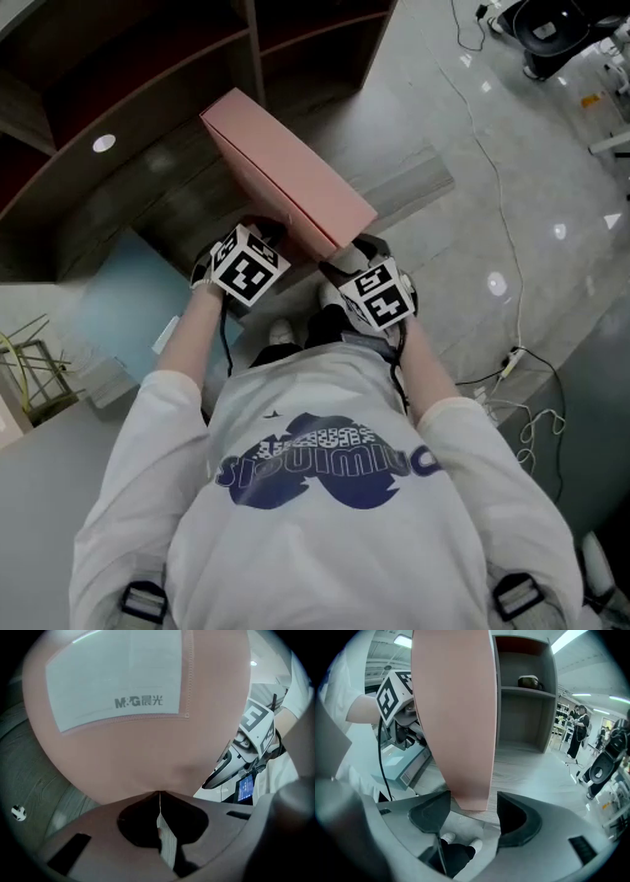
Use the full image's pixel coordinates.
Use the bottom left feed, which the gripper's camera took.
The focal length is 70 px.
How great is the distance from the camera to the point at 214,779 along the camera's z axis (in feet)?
0.371

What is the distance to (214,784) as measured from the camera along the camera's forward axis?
0.112 meters
